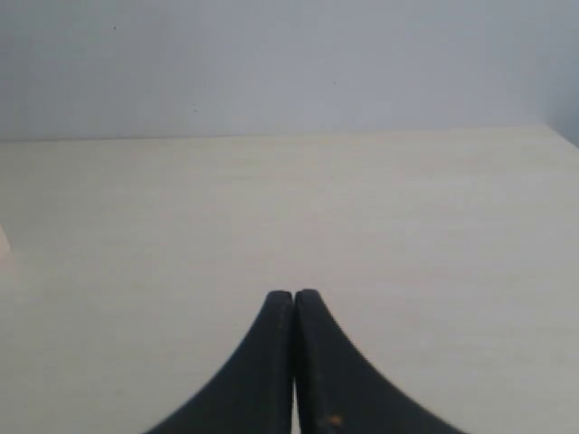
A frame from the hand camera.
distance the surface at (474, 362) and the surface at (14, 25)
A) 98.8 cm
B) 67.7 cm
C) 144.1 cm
B
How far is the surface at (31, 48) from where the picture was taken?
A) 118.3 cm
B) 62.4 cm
B
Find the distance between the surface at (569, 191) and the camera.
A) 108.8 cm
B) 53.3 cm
B
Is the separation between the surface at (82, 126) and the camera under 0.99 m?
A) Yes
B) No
A
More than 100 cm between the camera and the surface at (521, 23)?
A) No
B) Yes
A
